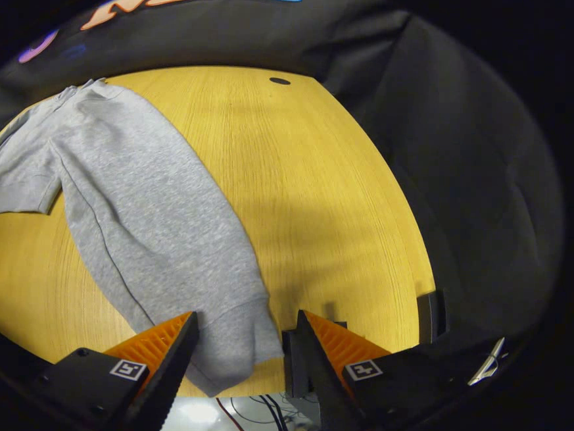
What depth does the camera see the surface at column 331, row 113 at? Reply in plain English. 39.4 cm, roughly.
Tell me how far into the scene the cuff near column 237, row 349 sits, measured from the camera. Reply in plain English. Looks like 11.4 cm.
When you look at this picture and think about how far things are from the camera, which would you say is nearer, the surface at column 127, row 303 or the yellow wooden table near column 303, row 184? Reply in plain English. Should be the surface at column 127, row 303.
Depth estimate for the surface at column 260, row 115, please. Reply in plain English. Approximately 31.8 cm.
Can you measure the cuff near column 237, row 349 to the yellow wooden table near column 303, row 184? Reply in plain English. Around 19.7 cm, point to point.
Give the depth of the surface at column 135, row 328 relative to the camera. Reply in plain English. 10.2 cm from the camera.
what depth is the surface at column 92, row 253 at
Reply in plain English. I'd estimate 11.6 cm.
